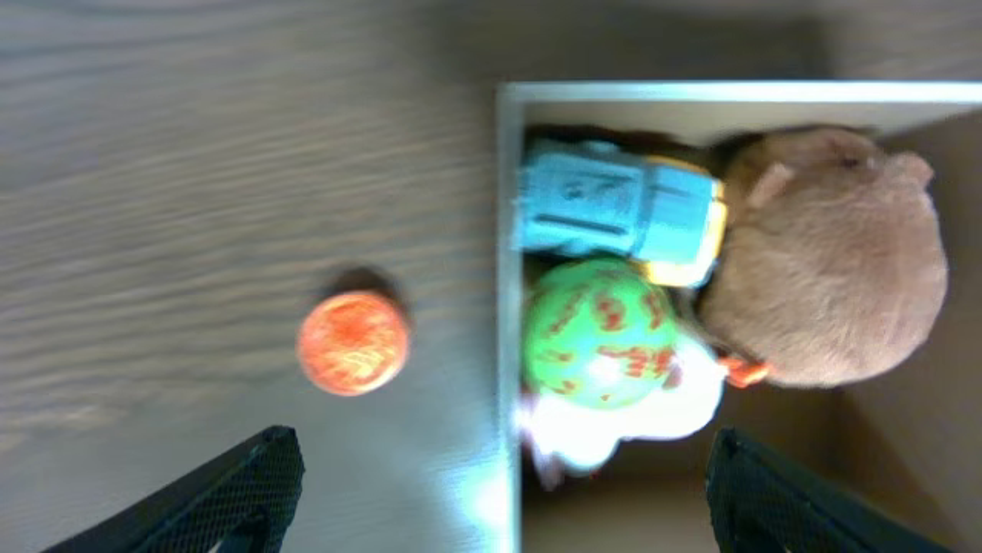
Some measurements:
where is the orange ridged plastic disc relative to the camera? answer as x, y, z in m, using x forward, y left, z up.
(0.255, 0.072, -0.032)
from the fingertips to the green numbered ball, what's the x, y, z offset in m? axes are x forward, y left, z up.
(0.092, -0.041, 0.014)
